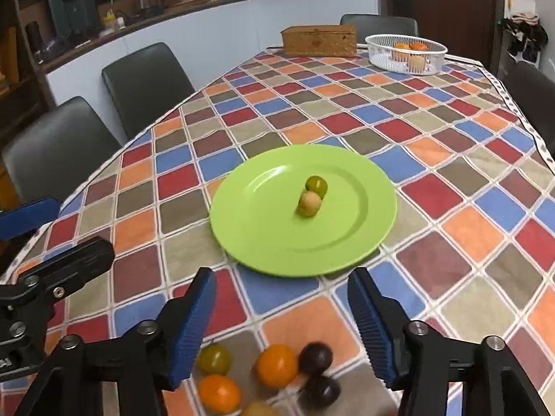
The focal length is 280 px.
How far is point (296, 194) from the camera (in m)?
0.356
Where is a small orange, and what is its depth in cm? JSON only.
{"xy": [277, 367], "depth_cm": 18.3}
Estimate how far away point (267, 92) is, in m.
0.658
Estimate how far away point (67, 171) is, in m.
0.690
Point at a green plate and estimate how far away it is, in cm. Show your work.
Position in the image: (259, 227)
Opposite edges: (210, 223), (395, 197)
Span in pixels = √((395 − 210)² + (223 − 197)²) = 187 px
True span ≈ 21.5 cm
Distance from the camera = focal length × true span ÷ span in pixels = 280 × 21.5 ÷ 187 = 32.2 cm
